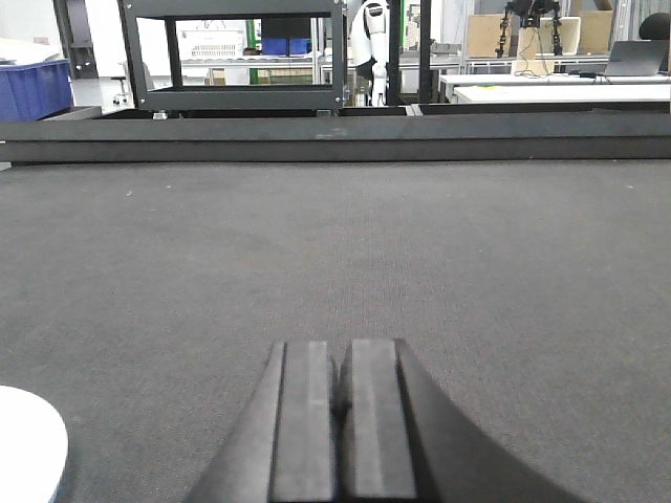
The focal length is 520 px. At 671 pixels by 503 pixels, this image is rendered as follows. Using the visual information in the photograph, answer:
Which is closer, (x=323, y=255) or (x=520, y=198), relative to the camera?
(x=323, y=255)

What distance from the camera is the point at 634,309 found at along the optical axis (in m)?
0.452

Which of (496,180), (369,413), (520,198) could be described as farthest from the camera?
(496,180)

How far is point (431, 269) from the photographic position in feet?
1.765

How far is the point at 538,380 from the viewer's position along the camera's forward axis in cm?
36.8

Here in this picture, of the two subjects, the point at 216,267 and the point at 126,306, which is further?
the point at 216,267

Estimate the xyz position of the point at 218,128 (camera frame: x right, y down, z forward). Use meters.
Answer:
(-0.220, -0.201, 0.984)

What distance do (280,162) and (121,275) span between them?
0.506 m

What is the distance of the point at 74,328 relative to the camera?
0.442 metres

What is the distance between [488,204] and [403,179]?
178mm

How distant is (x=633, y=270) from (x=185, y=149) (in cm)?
78.5

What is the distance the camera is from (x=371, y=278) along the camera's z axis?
52.0 centimetres

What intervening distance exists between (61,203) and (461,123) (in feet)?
2.227

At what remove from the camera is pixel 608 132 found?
0.925 meters

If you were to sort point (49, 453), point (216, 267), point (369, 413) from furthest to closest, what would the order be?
1. point (216, 267)
2. point (49, 453)
3. point (369, 413)

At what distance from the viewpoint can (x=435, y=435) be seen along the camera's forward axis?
3.08 inches

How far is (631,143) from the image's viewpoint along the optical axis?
3.045ft

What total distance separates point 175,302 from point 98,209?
34.9cm

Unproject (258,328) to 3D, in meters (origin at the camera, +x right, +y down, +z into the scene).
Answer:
(-0.064, 0.080, 0.437)

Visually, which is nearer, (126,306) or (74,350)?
(74,350)

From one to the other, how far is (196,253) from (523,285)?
0.351 meters

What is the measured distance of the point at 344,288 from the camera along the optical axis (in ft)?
1.648

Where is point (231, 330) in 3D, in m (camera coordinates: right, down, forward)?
(-0.087, 0.081, 0.434)
